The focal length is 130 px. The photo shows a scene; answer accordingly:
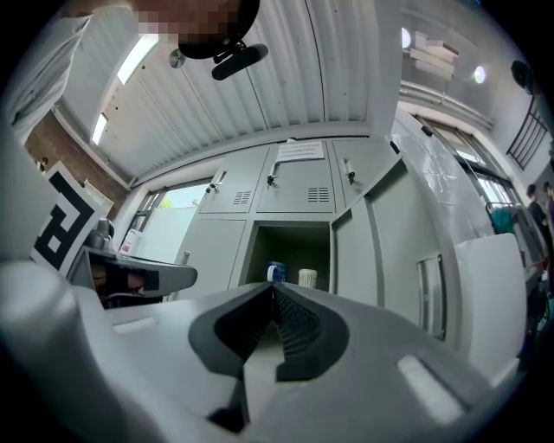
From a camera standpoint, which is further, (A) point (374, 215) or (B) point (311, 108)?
(B) point (311, 108)

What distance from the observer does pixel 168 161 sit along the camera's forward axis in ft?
7.023

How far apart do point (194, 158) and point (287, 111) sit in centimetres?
159.6

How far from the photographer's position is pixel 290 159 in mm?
541

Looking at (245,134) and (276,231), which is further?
(245,134)

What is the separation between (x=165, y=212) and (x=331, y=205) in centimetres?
275.9

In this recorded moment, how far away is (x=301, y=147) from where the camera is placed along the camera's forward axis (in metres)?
0.574

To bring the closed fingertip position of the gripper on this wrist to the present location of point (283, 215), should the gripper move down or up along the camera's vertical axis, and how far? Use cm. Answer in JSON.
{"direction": "up", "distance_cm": 6.4}

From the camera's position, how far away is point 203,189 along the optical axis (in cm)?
202.3

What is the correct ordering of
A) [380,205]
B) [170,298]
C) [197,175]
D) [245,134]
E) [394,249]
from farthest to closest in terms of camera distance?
[197,175], [245,134], [170,298], [380,205], [394,249]

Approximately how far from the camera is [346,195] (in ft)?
1.270

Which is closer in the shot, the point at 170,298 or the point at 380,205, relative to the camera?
the point at 380,205

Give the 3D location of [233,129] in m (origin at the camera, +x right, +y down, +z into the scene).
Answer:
(-0.574, -1.237, 1.549)

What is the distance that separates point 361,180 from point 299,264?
495mm

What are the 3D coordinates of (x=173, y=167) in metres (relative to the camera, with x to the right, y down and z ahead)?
(-1.933, -0.987, 2.030)

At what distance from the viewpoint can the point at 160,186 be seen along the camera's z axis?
8.113 feet

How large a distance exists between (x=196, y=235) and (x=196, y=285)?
0.196m

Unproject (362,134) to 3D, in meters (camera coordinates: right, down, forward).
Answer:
(0.967, -0.941, 1.145)

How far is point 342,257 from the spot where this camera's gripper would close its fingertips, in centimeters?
26.7

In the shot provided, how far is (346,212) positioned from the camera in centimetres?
29.6

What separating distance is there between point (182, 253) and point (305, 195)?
521mm

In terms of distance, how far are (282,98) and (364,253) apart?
5.504ft

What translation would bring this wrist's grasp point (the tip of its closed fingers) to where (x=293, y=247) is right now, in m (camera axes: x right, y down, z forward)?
(0.106, 0.098, 0.568)

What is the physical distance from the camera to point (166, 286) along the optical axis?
0.321 ft

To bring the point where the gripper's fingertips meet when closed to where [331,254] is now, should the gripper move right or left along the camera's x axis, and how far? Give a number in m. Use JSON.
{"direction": "right", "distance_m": 0.153}

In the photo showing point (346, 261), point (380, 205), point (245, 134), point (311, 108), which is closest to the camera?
point (380, 205)

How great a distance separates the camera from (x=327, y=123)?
1.266m
